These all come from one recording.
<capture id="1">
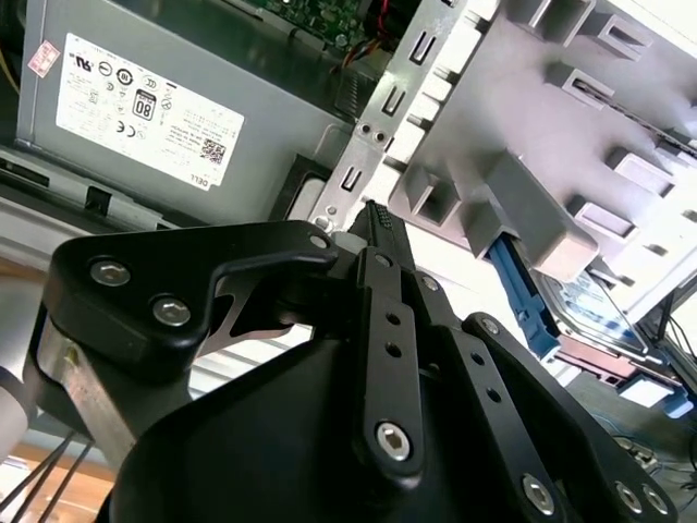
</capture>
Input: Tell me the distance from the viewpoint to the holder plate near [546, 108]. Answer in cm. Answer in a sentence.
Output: The depth of the holder plate near [546, 108] is 32.9 centimetres.
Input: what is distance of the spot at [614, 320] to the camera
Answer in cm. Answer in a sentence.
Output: From the lens, the spot at [614, 320] is about 30.3 centimetres away.
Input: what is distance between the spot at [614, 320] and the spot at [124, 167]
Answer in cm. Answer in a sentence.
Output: The spot at [614, 320] and the spot at [124, 167] are 32.4 centimetres apart.
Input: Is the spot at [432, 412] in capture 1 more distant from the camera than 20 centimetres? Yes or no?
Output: No.
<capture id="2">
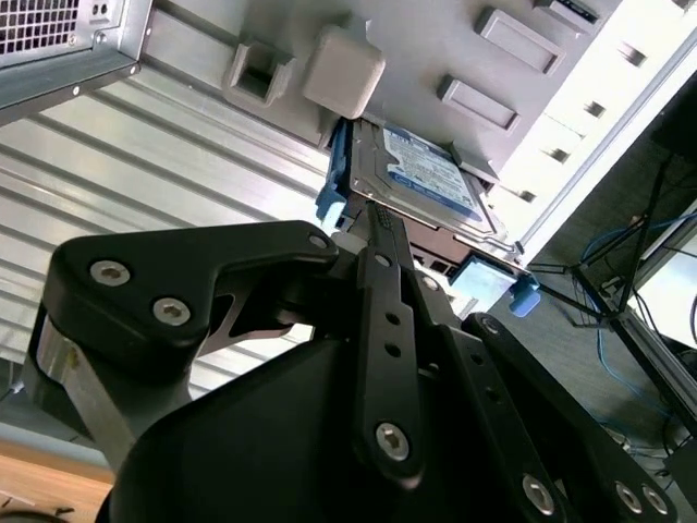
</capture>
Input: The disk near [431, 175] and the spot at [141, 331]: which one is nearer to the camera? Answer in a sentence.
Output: The disk near [431, 175] and the spot at [141, 331] differ in depth, and the closer of them is the spot at [141, 331].
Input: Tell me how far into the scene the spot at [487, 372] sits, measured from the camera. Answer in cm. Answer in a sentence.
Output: The camera's distance to the spot at [487, 372] comes out to 9.3 centimetres.
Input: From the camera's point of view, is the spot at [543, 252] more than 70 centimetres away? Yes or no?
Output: Yes.
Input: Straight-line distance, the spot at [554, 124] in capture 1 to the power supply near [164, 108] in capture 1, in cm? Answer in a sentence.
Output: The distance from the spot at [554, 124] in capture 1 to the power supply near [164, 108] in capture 1 is 28.5 centimetres.
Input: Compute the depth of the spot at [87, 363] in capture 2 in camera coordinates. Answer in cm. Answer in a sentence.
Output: The estimated depth of the spot at [87, 363] in capture 2 from the camera is 7.4 centimetres.
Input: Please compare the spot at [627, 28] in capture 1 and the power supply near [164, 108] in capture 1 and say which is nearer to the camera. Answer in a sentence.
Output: Of the spot at [627, 28] in capture 1 and the power supply near [164, 108] in capture 1, the camera is closer to the power supply near [164, 108] in capture 1.
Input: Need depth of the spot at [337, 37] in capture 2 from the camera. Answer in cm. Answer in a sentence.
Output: The camera sees the spot at [337, 37] in capture 2 at a depth of 16.7 centimetres.
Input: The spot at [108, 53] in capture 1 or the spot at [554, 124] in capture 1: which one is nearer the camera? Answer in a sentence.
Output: Looking at the spot at [108, 53] in capture 1 and the spot at [554, 124] in capture 1, the camera sits closer to the spot at [108, 53] in capture 1.
